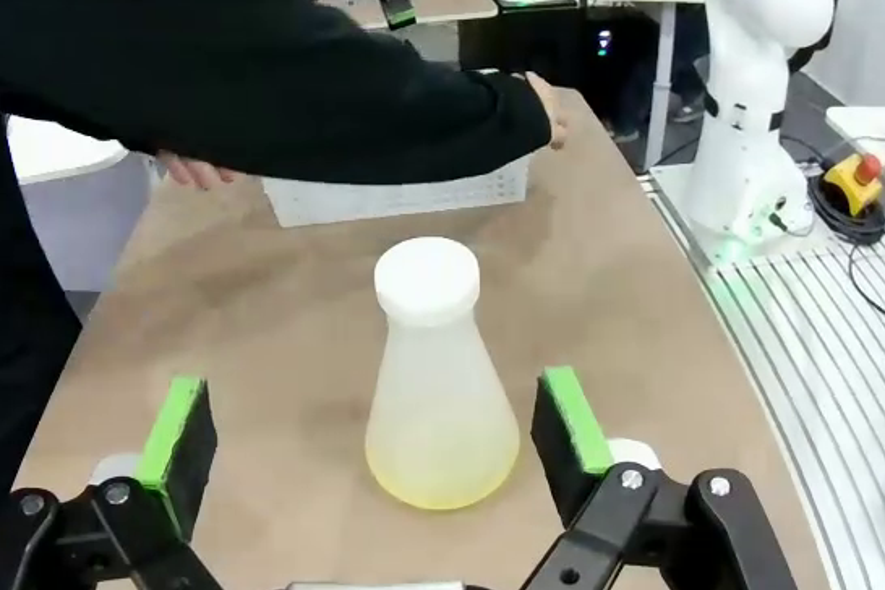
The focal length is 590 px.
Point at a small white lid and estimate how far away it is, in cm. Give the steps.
Pixel: (428, 277)
Endpoints: (375, 281), (478, 281)
Span in the image = 478 - 375 = 103 px
Physical span ≈ 5.0 cm
Depth = focal length × physical span / span in the image = 590 × 5.0 / 103 = 28.6 cm
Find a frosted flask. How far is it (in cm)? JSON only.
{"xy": [443, 436], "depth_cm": 31.5}
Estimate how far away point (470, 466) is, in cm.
33.1
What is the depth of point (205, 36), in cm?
31.6
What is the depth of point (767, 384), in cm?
52.0
